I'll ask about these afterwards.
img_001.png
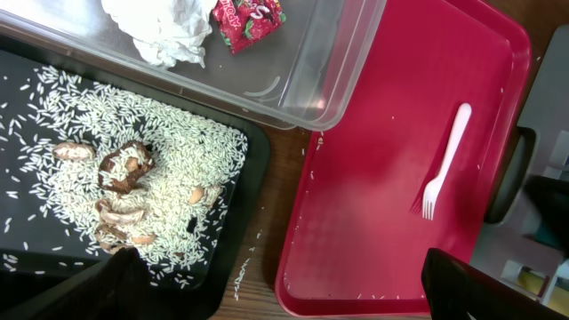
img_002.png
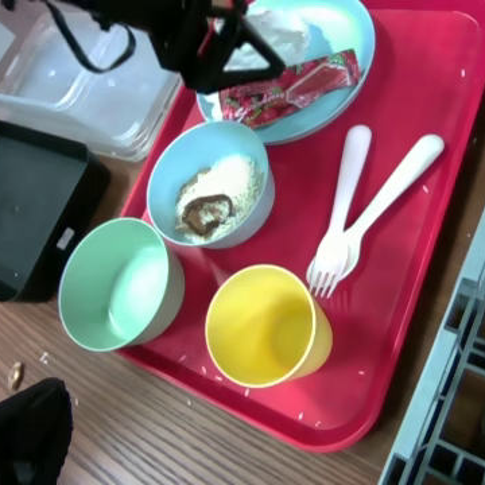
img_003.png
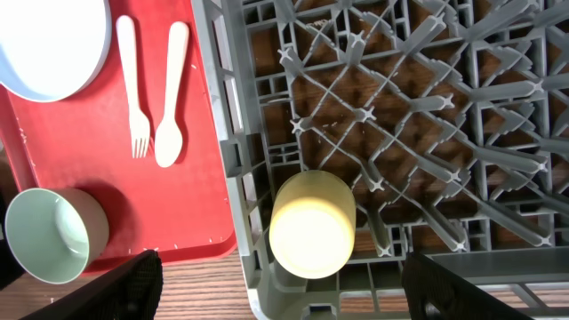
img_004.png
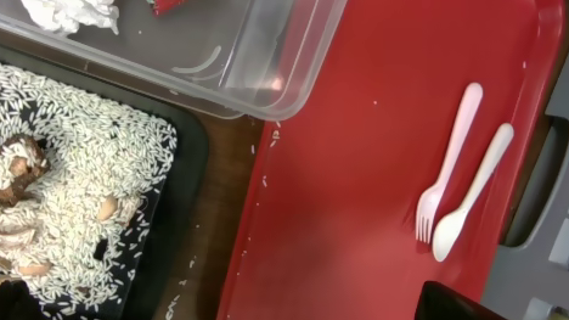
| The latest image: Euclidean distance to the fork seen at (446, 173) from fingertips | 13.7 inches |
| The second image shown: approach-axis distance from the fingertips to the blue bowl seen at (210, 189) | 12.5 inches |
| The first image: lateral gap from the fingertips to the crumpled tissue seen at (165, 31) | 3.5 inches left |
